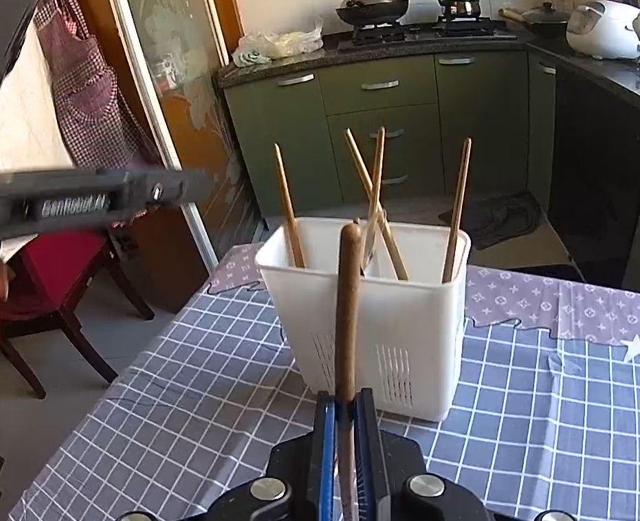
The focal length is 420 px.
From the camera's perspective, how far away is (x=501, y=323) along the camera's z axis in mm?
405

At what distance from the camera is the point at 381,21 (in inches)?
64.65

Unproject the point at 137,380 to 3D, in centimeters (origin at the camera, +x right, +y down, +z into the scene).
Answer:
(-21.4, 13.5, 44.6)

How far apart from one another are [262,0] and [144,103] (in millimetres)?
1151

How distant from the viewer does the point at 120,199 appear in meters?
0.149

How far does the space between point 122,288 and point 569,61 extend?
1884 mm

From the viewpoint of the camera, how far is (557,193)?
4.791ft

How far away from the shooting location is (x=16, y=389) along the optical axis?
5.082ft

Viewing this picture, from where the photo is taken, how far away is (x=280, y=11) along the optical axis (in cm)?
189.2

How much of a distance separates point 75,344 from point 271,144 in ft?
3.744

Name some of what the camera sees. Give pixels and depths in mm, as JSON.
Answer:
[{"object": "white utensil holder", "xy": [409, 332], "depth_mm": 271}, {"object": "red chair", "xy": [65, 277], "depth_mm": 1247}]

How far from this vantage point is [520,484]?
0.871 feet

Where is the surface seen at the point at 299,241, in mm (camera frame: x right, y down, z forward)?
(-16, -15, 337)

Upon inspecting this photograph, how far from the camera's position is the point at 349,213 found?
2.008 metres

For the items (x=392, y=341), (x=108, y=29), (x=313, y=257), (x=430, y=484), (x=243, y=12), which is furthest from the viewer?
(x=243, y=12)

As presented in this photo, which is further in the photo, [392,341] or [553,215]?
[553,215]

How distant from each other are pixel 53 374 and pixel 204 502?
169.2 cm

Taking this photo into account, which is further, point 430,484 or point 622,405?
point 622,405
